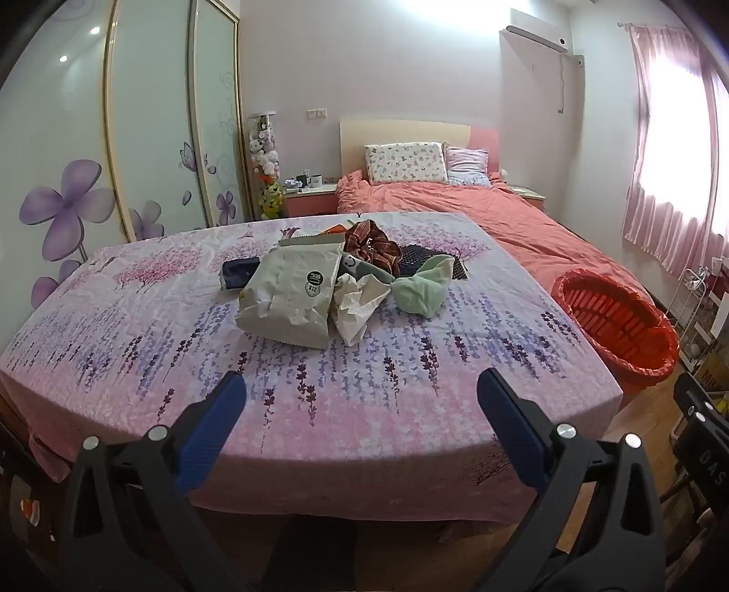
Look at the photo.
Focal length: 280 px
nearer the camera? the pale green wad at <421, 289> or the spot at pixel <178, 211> the pale green wad at <421, 289>
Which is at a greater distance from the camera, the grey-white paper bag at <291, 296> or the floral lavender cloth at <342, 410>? the grey-white paper bag
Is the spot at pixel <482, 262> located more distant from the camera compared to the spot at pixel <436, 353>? yep
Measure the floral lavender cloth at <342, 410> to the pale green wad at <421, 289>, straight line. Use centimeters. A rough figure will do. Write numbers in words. seventeen centimetres
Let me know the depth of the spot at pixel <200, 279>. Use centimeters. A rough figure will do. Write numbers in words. forty-one centimetres
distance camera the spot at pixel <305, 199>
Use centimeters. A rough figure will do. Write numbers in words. two hundred six centimetres
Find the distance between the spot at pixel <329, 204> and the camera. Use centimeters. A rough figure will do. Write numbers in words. two hundred seven centimetres
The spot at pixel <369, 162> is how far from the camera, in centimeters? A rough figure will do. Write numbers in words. two hundred three centimetres
